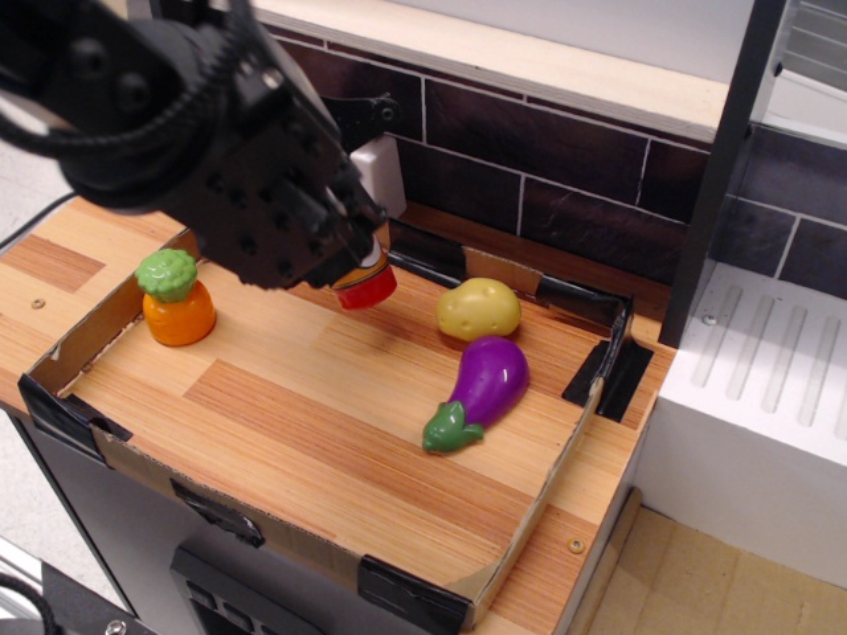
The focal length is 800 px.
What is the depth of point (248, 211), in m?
0.214
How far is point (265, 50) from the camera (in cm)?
18.8
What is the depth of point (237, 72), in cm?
18.9
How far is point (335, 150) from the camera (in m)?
0.213
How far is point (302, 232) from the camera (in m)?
0.238
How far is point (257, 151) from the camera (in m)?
0.196
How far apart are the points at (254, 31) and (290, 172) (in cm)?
3.9
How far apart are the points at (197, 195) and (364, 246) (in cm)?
10.5
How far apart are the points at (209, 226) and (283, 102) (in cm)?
4.2
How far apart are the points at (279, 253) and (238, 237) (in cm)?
2.0
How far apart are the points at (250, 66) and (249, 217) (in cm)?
4.4
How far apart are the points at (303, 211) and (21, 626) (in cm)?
15.9
